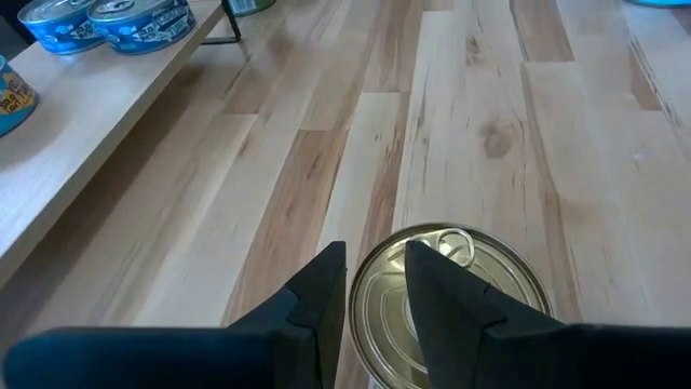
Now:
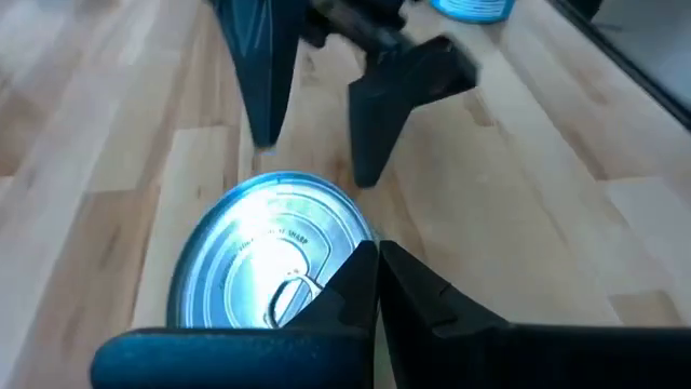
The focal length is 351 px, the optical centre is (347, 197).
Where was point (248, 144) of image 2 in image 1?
[416, 105]
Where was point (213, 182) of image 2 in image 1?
[387, 132]
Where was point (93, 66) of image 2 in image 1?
[305, 44]
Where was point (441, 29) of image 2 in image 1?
[619, 14]
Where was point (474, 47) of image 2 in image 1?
[656, 31]
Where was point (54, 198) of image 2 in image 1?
[280, 130]
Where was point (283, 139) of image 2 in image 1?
[445, 106]
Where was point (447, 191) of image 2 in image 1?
[593, 163]
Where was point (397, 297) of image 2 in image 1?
on the gripper
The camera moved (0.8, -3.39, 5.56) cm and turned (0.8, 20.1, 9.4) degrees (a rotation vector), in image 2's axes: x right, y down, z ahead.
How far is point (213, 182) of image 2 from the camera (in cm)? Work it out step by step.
Same point in image 1: (387, 132)
Lens distortion: small
Without the rotation = (387, 132) rotated by (-0.8, -20.1, -9.4) degrees = (251, 140)
Disparity in y = 140 - 182 = -42 px
Pixels from centre = 140 - 197 = -57 px
Depth = (focal length * move down - pixels from centre * move ahead) / disparity = (351 * (-3.39) - (-57) * 5.56) / (-42) = (-1189.89 - (-316.92)) / (-42) = -872.97 / (-42) = 20.8 cm
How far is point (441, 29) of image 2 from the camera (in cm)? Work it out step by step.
Same point in image 1: (619, 14)
Lens distortion: small
Without the rotation = (619, 14) rotated by (-0.8, -20.1, -9.4) degrees = (433, 23)
Disparity in x = 433 - 441 = -8 px, too small to triangulate
Depth by eye ~ 32.9 cm
